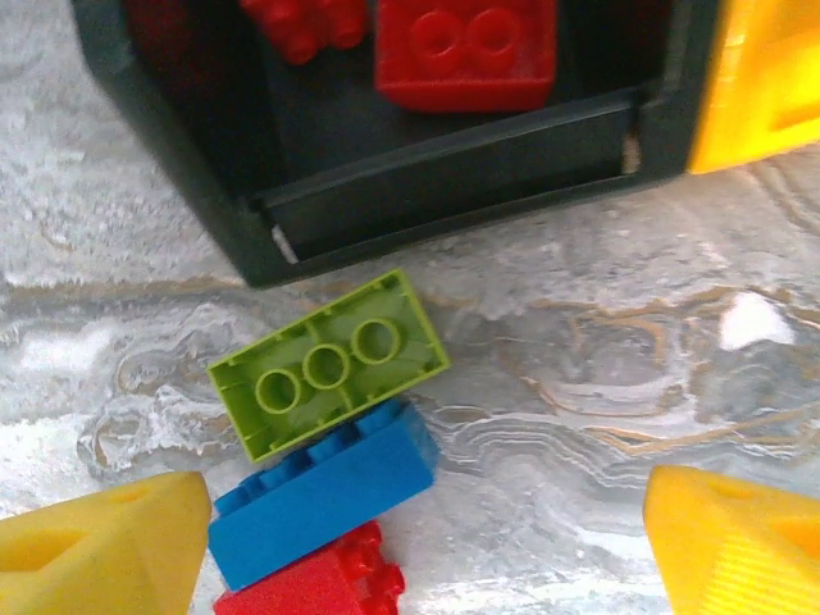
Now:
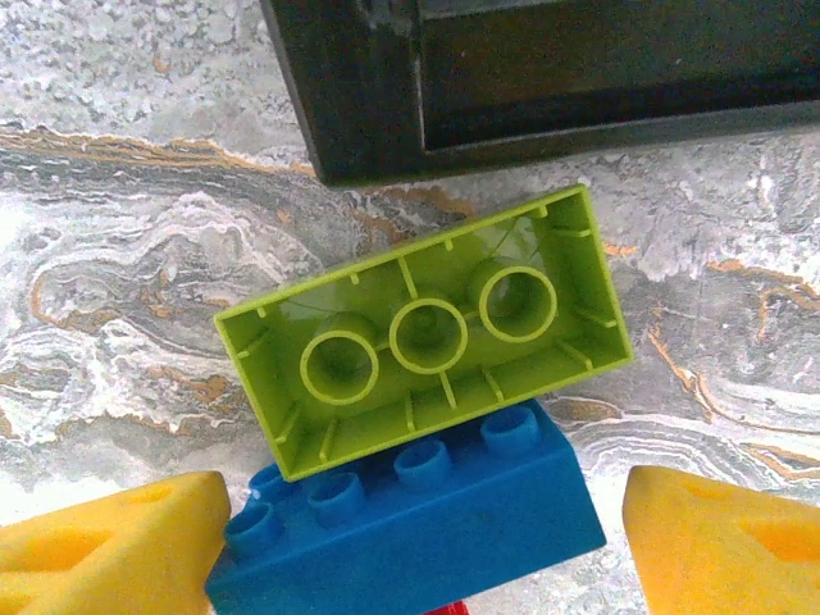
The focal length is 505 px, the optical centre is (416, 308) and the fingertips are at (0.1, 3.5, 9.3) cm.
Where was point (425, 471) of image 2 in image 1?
[322, 447]
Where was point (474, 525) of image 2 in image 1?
[349, 475]
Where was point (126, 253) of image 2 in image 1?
[168, 344]
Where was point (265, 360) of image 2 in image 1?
[242, 395]
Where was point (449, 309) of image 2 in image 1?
[336, 349]
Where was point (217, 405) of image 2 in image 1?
[224, 434]
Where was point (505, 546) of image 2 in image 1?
[369, 486]
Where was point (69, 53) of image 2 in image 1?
[138, 238]
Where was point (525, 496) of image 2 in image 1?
[376, 453]
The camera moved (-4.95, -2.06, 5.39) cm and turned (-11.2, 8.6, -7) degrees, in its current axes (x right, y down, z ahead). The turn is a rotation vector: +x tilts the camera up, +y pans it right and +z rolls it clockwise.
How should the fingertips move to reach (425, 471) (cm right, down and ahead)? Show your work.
Match in image 1: (322, 447)
Lens distortion: small
Without the rotation = (322, 447) rotated by (11.2, -8.6, 7) degrees = (234, 332)
Shift in x = 234 - 425 = -191 px
Pixels from centre = 234 - 416 = -182 px
Depth = (focal length * move right - pixels from centre * move ahead) / shift = (505 * (-4.95) - (-182) * 5.39) / (-191) = (-2499.75 - (-980.98)) / (-191) = -1518.77 / (-191) = 8.0 cm
Right of the camera = (x - centre x) * depth / focal length = (425 - 416) * 8.0 / 505 = 0.1 cm
Down from the camera = (y - centre y) * depth / focal length = (471 - 308) * 8.0 / 505 = 2.6 cm
From the fingertips = (right, down, depth) - fingertips = (0.1, 2.6, 8.0) - (0.1, 3.5, 9.3) = (0.0, -0.9, -1.3) cm
Between the fingers? maybe
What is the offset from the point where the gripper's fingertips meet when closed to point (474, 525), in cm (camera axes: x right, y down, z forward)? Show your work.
Match in image 1: (349, 475)
Lens distortion: small
Without the rotation = (349, 475) rotated by (11.2, -8.6, 7) degrees = (260, 361)
Shift in x = 260 - 474 = -214 px
Pixels from centre = 260 - 416 = -156 px
Depth = (focal length * move right - pixels from centre * move ahead) / shift = (505 * (-4.95) - (-156) * 5.39) / (-214) = (-2499.75 - (-840.84)) / (-214) = -1658.91 / (-214) = 7.8 cm
Right of the camera = (x - centre x) * depth / focal length = (474 - 416) * 7.8 / 505 = 0.9 cm
Down from the camera = (y - centre y) * depth / focal length = (525 - 308) * 7.8 / 505 = 3.4 cm
From the fingertips = (right, down, depth) - fingertips = (0.9, 3.4, 7.8) - (0.1, 3.5, 9.3) = (0.8, -0.1, -1.5) cm
Between the fingers? yes
